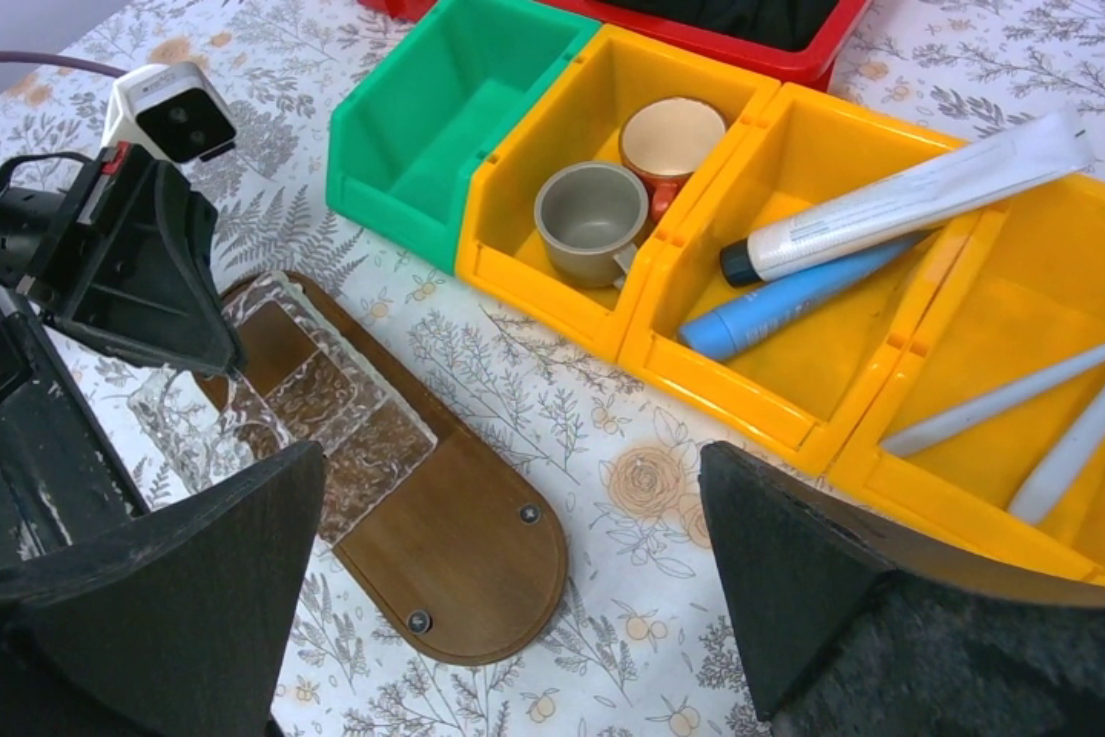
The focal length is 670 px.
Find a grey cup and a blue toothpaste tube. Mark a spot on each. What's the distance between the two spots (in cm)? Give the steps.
Grey cup: pixel (591, 200), depth ≈ 40.7 cm
Blue toothpaste tube: pixel (735, 326), depth ≈ 36.2 cm
Offset in the image plane ≈ 10.9 cm
Depth offset = 40.7 − 36.2 = 4.5 cm
Distance = √(offset in the image plane² + depth offset²) = √(10.9² + 4.5²) = 11.8 cm
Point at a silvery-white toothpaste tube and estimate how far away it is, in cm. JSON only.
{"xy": [1035, 152], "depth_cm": 29.2}
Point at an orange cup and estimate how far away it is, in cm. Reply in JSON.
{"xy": [672, 134], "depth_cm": 39.5}
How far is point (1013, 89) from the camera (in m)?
0.430
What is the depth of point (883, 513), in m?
0.314
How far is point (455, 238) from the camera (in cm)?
40.6
